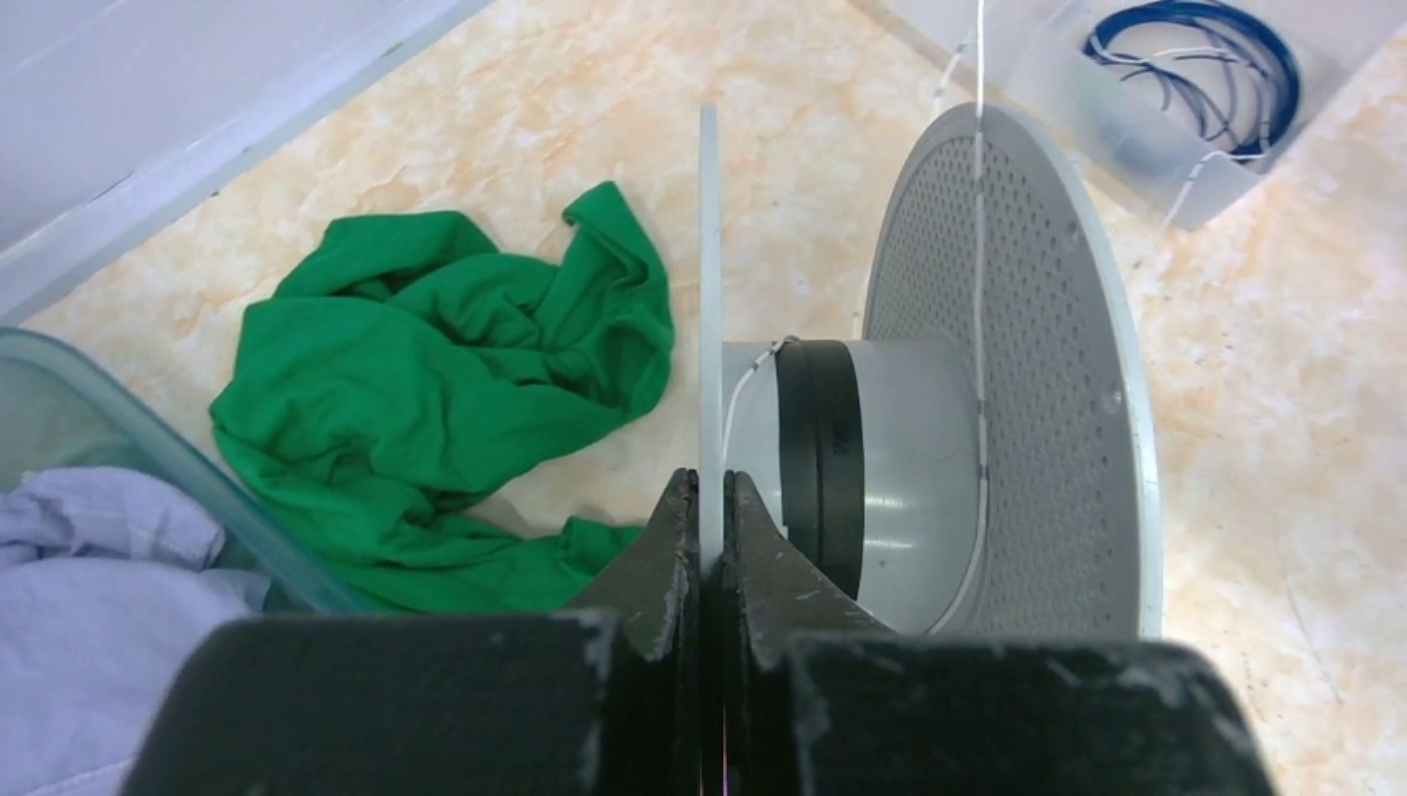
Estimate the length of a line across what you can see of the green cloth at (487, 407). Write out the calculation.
True span ≈ 20.6 cm
Opposite edges: (218, 444), (664, 384)
Span in pixels = √((664 − 218)² + (444 − 384)²) = 450 px
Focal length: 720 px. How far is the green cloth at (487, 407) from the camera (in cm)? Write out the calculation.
Distance = focal length × true span ÷ span in pixels = 720 × 20.6 ÷ 450 = 33.0 cm
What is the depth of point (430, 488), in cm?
35.1
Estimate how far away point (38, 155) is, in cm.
40.2
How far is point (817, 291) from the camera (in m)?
0.421
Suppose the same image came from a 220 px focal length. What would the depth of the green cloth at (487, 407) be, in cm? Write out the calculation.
Distance = focal length × true span ÷ span in pixels = 220 × 20.6 ÷ 450 = 10.1 cm
